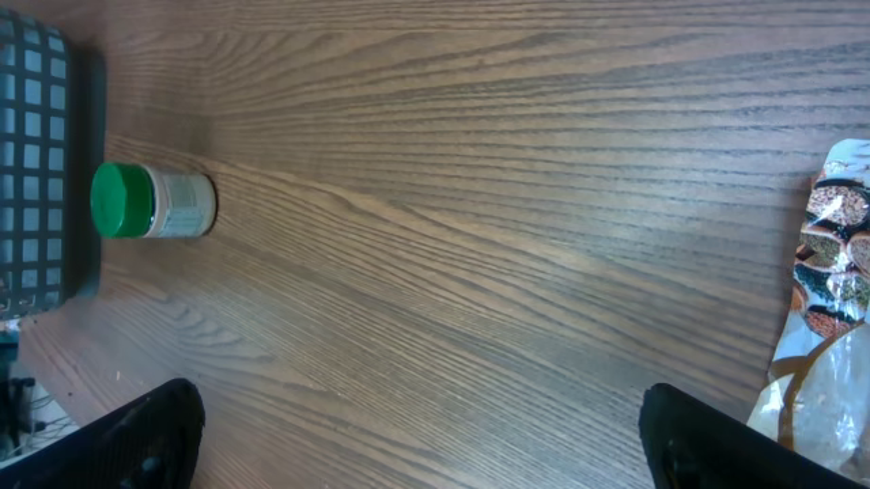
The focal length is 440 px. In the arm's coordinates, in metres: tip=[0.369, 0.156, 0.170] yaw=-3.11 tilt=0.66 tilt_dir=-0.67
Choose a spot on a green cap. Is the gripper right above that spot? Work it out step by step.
Green cap: at (123, 188)
Going straight down, the gripper lands at: (594, 299)
Error right in the picture ≈ -0.360 m
Error up in the picture ≈ 0.072 m
Picture right, in the arm's axes = (cos(yaw), sin(yaw)) = (cos(-3.11), sin(-3.11)) = (-1.000, -0.032)
Picture up, in the arm's axes = (-sin(yaw), cos(yaw)) = (0.032, -1.000)
Move = error right × picture right + error up × picture up = -0.360 × (-1.000, -0.032) + 0.072 × (0.032, -1.000) = (0.362, -0.060) m
Target = tip + move = (0.369, 0.156) + (0.362, -0.060) = (0.731, 0.096) m
Length of the move = √(0.362² + (-0.060)²) = 0.367 m
Lined up (within 0.02 m)? 0.367 ≥ 0.02, so no
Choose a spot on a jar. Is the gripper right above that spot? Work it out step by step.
Jar: at (152, 203)
Going straight down, the gripper lands at: (594, 299)
Error right in the picture ≈ -0.352 m
Error up in the picture ≈ 0.061 m
Picture right, in the arm's axes = (cos(yaw), sin(yaw)) = (cos(-3.11), sin(-3.11)) = (-1.000, -0.032)
Picture up, in the arm's axes = (-sin(yaw), cos(yaw)) = (0.032, -1.000)
Move = error right × picture right + error up × picture up = -0.352 × (-1.000, -0.032) + 0.061 × (0.032, -1.000) = (0.354, -0.050) m
Target = tip + move = (0.369, 0.156) + (0.354, -0.050) = (0.723, 0.106) m
Length of the move = √(0.354² + (-0.050)²) = 0.358 m
Lined up (within 0.02 m)? 0.358 ≥ 0.02, so no
